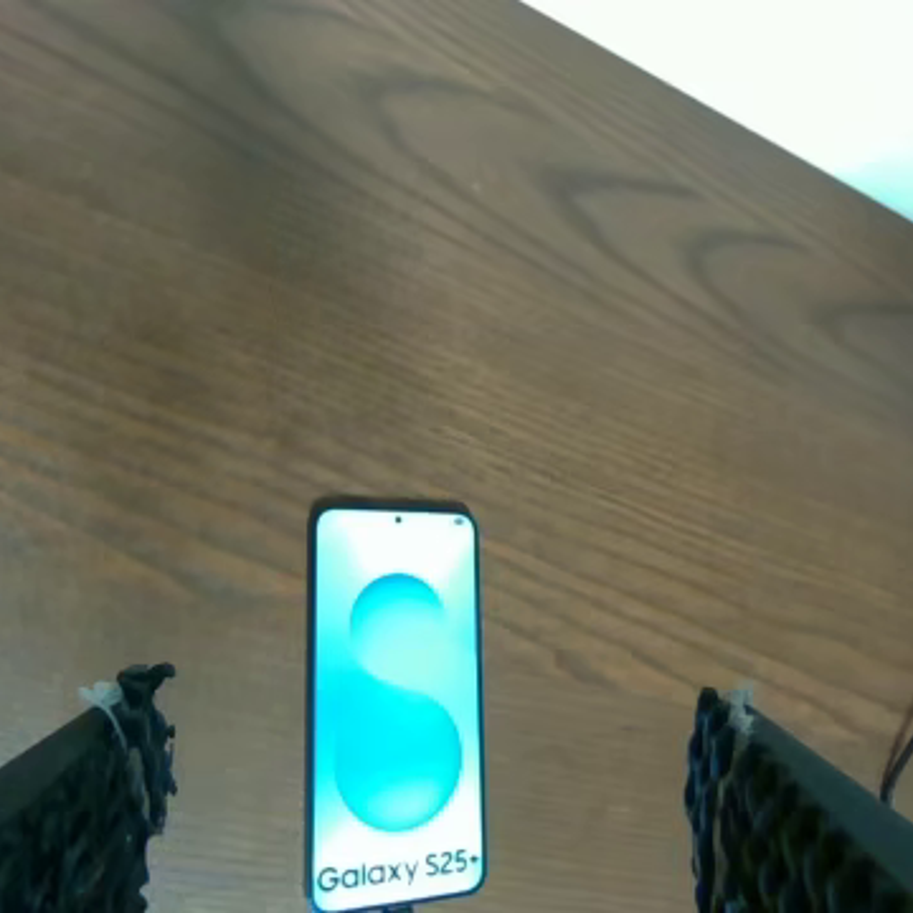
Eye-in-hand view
Operator: The phone at column 391, row 680 sits on which side of the fingers, left or right?
Robot: Left
